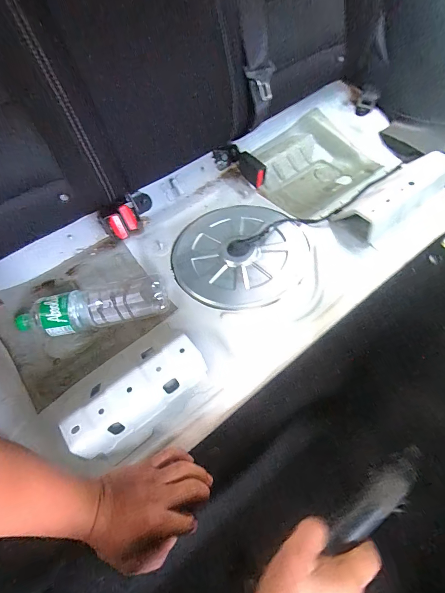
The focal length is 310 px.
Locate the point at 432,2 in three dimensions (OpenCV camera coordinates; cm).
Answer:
(47.4, -66.3, 69.3)

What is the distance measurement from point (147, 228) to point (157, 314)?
212 mm

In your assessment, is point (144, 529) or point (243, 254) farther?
point (243, 254)

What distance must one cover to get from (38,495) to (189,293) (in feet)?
1.20

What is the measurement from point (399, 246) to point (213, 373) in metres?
0.44

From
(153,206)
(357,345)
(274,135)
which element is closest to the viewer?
(357,345)

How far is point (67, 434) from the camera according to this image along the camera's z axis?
404 millimetres

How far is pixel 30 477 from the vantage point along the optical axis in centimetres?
28.0

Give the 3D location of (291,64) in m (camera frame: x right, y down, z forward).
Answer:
(0.163, -0.551, 0.728)

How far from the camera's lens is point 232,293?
0.56 metres

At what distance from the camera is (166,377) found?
44.7cm

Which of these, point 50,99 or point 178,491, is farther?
point 50,99

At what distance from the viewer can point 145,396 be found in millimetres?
435

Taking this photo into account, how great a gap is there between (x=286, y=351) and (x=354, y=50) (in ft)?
2.54

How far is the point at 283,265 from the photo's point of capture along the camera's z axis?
1.919 ft

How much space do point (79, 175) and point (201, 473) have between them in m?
0.51

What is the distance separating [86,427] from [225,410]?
0.20m

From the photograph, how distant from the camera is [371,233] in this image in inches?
23.44

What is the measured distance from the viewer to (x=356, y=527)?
0.32m

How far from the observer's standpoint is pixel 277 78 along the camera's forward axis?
29.41 inches

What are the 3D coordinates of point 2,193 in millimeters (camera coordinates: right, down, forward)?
(-340, -160, 475)

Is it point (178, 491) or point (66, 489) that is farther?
point (178, 491)

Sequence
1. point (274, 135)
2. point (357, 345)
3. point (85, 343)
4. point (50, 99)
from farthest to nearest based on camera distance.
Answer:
point (274, 135) → point (85, 343) → point (357, 345) → point (50, 99)
